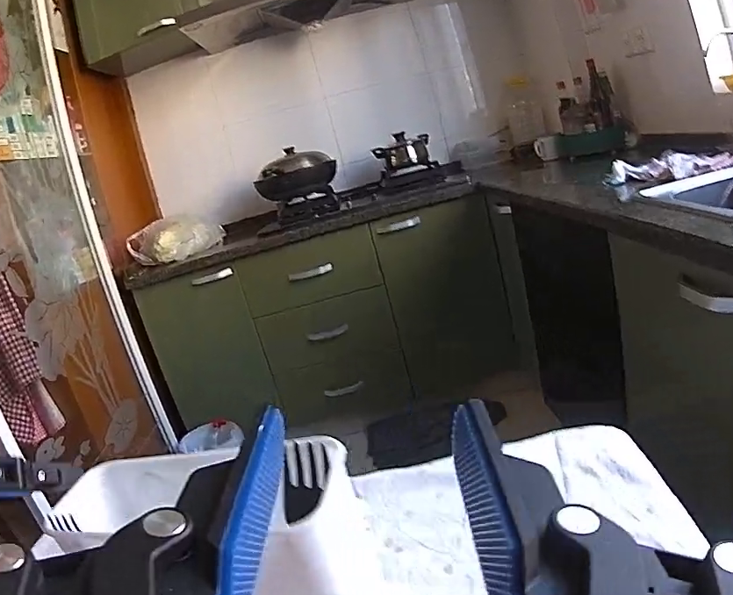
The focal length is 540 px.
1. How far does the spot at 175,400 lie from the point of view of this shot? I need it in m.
It's 1.929 m away.
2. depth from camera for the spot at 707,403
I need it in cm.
Estimated at 66.5 cm.
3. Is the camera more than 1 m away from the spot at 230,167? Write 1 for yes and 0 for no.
1
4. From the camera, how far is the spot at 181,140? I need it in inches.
I'd estimate 86.7 in.
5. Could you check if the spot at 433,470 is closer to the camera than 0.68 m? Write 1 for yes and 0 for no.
1
